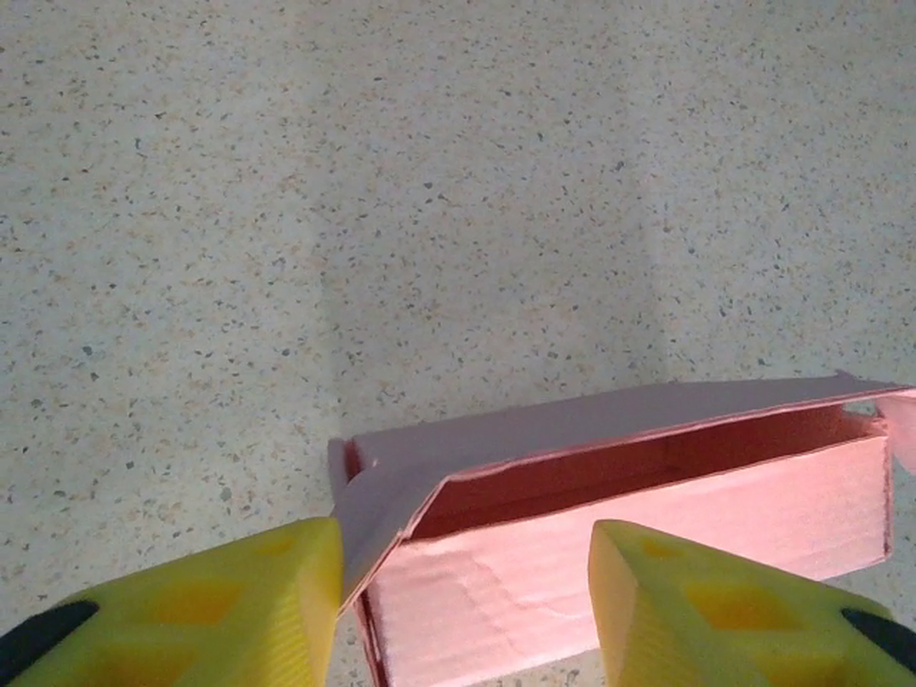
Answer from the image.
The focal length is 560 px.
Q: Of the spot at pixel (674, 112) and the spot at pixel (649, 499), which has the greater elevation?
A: The spot at pixel (649, 499)
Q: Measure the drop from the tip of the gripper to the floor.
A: Roughly 145 mm
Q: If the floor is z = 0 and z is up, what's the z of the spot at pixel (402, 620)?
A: Roughly 108 mm
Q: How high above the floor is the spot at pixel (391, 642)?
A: Roughly 107 mm
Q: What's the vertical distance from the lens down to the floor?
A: Roughly 242 mm
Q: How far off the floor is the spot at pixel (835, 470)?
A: Roughly 110 mm
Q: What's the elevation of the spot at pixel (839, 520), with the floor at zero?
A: Roughly 105 mm
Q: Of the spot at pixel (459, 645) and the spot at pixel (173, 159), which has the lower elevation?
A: The spot at pixel (173, 159)
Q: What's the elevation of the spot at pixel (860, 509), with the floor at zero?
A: Roughly 106 mm
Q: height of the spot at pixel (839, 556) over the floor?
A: Roughly 100 mm
